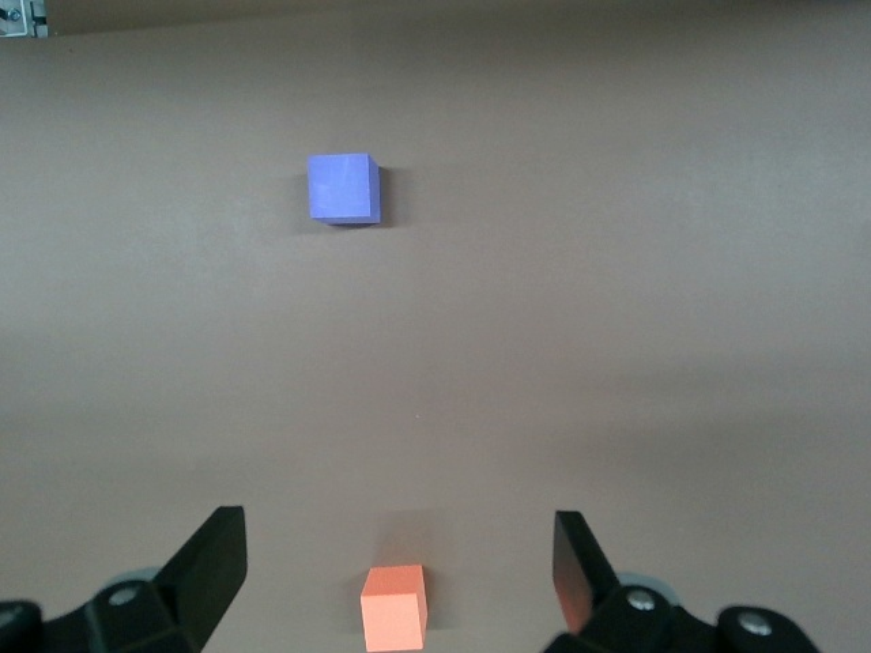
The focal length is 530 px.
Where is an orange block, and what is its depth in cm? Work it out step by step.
Location: (395, 597)
Endpoints: (362, 610), (426, 606)
Size in pixels = √((426 - 362)² + (610 - 606)²) = 64 px
Physical size ≈ 6.8 cm
Distance = focal length × physical size / size in pixels = 530 × 6.8 / 64 = 56.3 cm
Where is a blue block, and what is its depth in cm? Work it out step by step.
Location: (343, 180)
Endpoints: (342, 153), (345, 223)
Size in pixels = √((345 - 342)² + (223 - 153)²) = 70 px
Physical size ≈ 6.5 cm
Distance = focal length × physical size / size in pixels = 530 × 6.5 / 70 = 49.2 cm
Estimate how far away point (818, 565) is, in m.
0.581
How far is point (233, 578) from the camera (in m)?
0.140
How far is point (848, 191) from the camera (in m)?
0.540
